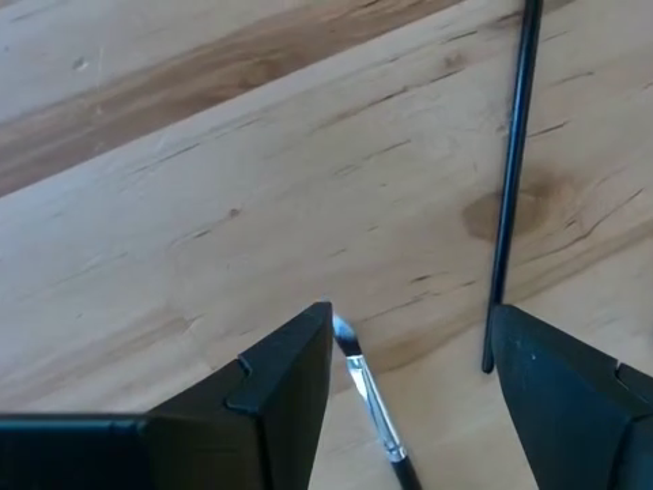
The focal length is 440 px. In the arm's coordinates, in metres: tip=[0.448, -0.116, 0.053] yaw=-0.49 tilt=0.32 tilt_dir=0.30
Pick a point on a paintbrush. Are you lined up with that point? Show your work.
Paintbrush: pixel (344, 334)
Going straight down, the gripper lands at: (378, 296)
Offset right in the image ≈ -0.011 m
Offset up in the image ≈ -0.013 m
Image right, in the arm's axes = (cos(yaw), sin(yaw)) = (cos(-0.49), sin(-0.49)) = (0.882, -0.471)
Image up, in the arm's axes = (-sin(yaw), cos(yaw)) = (0.471, 0.882)
Move = offset right × image right + offset up × image up = -0.011 × (0.882, -0.471) + (-0.013) × (0.471, 0.882) = (-0.016, -0.006) m
Target = tip + move = (0.448, -0.116) + (-0.016, -0.006) = (0.432, -0.122) m
Length of the move = √((-0.016)² + (-0.006)²) = 0.017 m
Lined up (within 0.02 m)? 0.017 < 0.02, so yes
